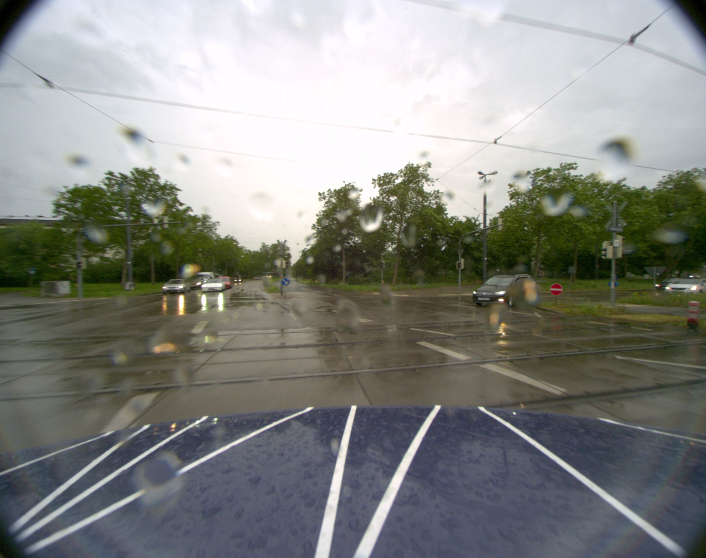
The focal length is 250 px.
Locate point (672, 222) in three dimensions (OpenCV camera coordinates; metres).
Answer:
(43.34, -8.06, 33.74)

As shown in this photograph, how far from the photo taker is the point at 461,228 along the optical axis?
32.5 meters

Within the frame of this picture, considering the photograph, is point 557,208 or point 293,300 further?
point 557,208

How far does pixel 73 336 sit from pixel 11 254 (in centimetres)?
4623

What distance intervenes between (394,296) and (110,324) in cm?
1774

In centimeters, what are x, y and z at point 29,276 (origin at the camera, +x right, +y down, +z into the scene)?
(-4464, -77, 3405)

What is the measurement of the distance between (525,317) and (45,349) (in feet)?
48.8

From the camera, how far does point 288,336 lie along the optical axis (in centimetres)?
690

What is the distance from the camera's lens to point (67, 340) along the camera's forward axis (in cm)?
658

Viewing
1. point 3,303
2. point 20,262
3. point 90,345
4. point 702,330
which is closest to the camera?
point 90,345

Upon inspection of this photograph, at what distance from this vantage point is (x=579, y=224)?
902 inches

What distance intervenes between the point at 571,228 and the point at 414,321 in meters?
23.4

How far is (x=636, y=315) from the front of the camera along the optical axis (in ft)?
33.5

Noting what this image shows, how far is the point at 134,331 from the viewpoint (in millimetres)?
7475

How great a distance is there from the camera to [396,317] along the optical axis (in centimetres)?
1019

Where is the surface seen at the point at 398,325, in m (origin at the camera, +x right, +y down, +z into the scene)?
(1.53, 1.51, 8.53)

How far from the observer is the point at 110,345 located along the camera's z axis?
20.2 feet

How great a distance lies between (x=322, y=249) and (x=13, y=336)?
1378 inches

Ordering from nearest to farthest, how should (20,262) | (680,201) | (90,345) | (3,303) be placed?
(90,345)
(3,303)
(20,262)
(680,201)

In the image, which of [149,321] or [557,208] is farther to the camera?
[557,208]

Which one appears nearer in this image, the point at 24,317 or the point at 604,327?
the point at 604,327

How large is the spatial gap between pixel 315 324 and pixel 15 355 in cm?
678

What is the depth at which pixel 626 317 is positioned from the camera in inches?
393
